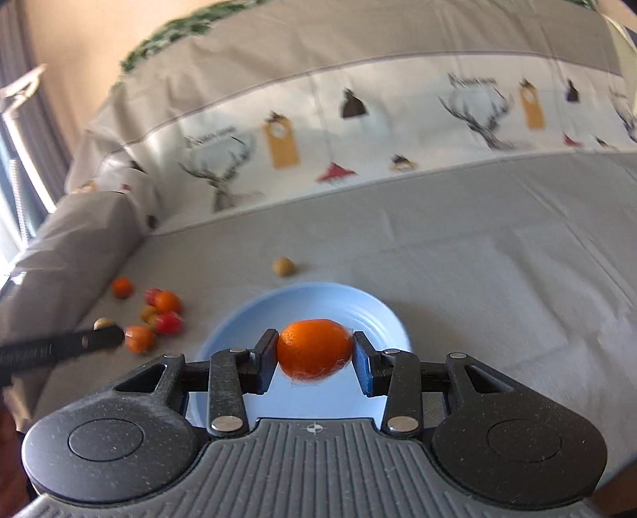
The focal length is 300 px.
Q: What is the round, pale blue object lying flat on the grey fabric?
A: It is a plate.
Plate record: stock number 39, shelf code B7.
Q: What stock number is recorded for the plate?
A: Stock number 39
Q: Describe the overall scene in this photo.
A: A black and grey gripper holds a shiny orange fruit above a pale blue plate. The plate rests on grey fabric, with several small red, orange and tan fruits scattered to the left and behind it. At the back, the fabric has a white band printed with deer heads and hanging lamps.
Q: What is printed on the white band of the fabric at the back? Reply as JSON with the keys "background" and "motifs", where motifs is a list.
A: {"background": "white", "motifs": ["deer heads with antlers", "hanging lamps"]}
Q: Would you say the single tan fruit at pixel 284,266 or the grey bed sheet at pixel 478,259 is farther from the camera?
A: the single tan fruit
